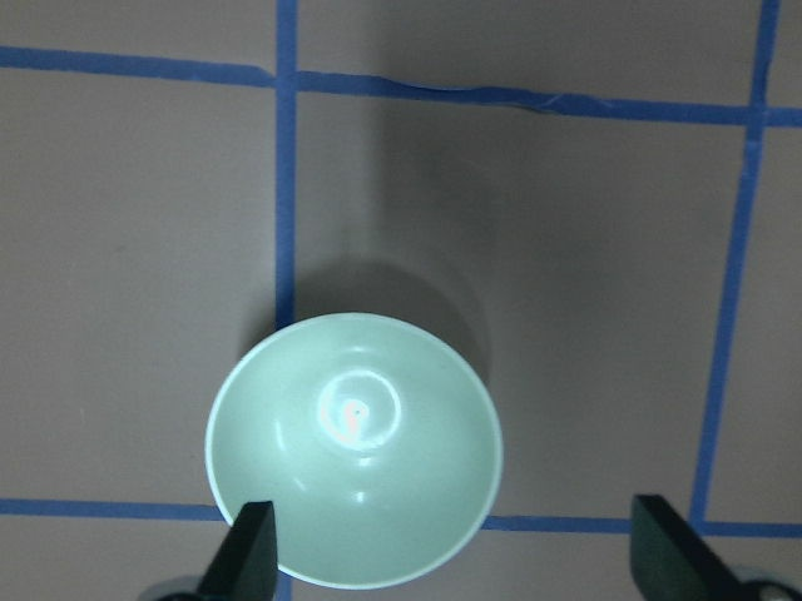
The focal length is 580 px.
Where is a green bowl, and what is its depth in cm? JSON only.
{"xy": [355, 422], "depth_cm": 30.8}
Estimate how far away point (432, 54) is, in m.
0.28
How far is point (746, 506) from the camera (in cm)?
34.4
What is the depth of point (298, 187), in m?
0.29
